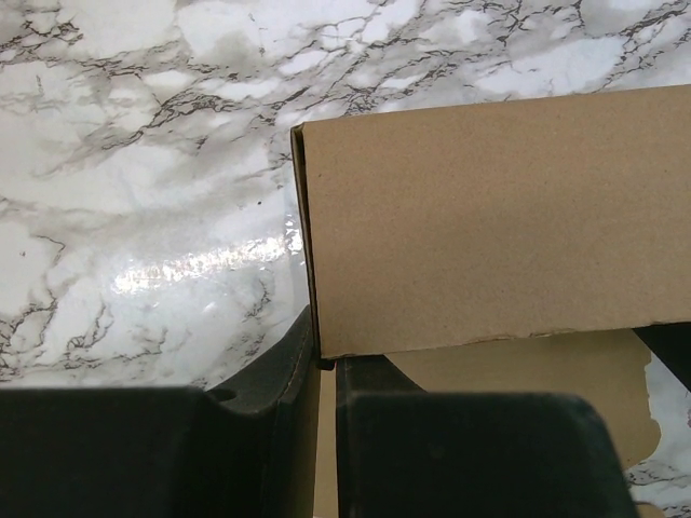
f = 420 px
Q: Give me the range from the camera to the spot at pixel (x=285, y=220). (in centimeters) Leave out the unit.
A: 20.5
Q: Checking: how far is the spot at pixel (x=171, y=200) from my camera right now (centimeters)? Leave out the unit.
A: 20.5
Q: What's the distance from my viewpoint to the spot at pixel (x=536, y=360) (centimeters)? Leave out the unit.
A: 20.5
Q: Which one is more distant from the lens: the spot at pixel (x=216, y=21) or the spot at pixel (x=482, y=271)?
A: spot at pixel (x=216, y=21)
